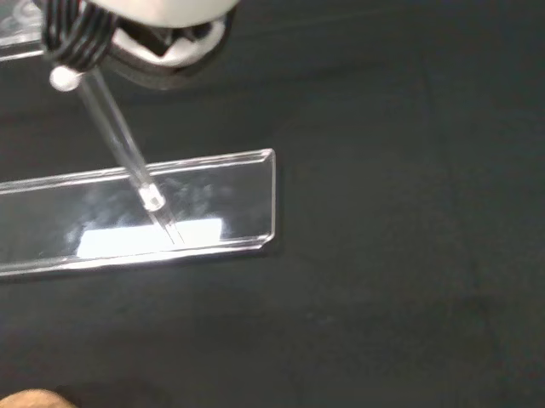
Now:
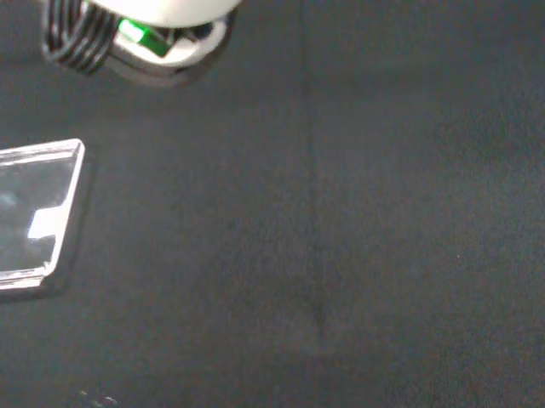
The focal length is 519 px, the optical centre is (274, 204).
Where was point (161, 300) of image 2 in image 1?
[355, 258]
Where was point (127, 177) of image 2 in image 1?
[312, 176]
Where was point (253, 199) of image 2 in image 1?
[412, 193]
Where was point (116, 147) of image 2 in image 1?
[299, 155]
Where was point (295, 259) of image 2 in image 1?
[451, 234]
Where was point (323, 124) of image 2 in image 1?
[458, 141]
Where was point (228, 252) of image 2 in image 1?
[399, 228]
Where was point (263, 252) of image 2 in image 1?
[426, 228]
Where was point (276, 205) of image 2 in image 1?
[430, 197]
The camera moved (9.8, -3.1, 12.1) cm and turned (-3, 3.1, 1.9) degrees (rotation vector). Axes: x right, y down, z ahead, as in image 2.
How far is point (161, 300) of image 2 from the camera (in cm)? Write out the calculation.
Same point in image 1: (355, 258)
Lens distortion: small
Without the rotation = (355, 258) rotated by (3, -3.1, -1.9) degrees = (327, 228)
Shift in x = 327 - 161 = 166 px
Pixels from centre = 327 - 274 = 53 px
Depth = (focal length * move right - pixels from centre * move ahead) / shift = (519 * 9.8 - 53 * 12.1) / 166 = (5086.2 - 641.3) / 166 = 4444.9 / 166 = 26.8 cm
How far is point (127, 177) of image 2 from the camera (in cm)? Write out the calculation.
Same point in image 1: (312, 176)
Lens distortion: small
Without the rotation = (312, 176) rotated by (3, -3.1, -1.9) degrees = (283, 148)
Shift in x = 283 - 127 = 156 px
Pixels from centre = 283 - 274 = 9 px
Depth = (focal length * move right - pixels from centre * move ahead) / shift = (519 * 9.8 - 9 * 12.1) / 156 = (5086.2 - 108.9) / 156 = 4977.3 / 156 = 31.9 cm
